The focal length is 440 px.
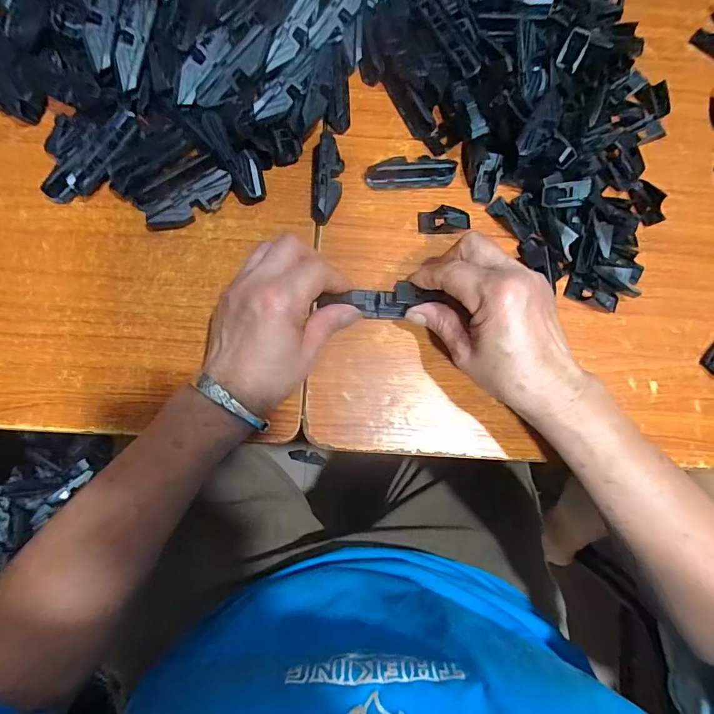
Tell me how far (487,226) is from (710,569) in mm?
274

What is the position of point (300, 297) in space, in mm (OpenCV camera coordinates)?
(-36, -38, 279)

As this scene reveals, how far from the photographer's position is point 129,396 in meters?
0.329

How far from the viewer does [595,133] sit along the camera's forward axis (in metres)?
0.375

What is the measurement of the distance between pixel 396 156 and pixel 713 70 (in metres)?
0.323

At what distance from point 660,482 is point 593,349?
0.402 feet

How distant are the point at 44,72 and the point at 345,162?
0.243 m

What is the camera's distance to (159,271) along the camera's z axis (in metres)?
0.347

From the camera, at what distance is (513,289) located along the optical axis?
260 mm

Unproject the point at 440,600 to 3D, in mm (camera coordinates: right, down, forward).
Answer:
(58, 168, 303)

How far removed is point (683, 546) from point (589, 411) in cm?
9.2

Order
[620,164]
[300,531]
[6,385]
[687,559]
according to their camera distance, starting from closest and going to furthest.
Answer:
[687,559] < [6,385] < [620,164] < [300,531]

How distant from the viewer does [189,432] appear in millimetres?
271

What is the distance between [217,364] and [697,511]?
30.5 centimetres

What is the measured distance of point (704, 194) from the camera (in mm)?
387

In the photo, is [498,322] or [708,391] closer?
[498,322]

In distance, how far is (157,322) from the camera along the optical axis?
340 millimetres

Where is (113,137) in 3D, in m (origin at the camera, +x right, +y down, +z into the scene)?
(-0.190, -0.172, 0.341)

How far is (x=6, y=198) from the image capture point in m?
0.352

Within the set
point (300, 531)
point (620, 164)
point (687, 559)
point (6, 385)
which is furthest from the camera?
point (300, 531)

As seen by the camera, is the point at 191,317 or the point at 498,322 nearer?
the point at 498,322

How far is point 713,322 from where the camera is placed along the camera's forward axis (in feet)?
1.200

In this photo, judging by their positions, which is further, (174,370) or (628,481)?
(174,370)
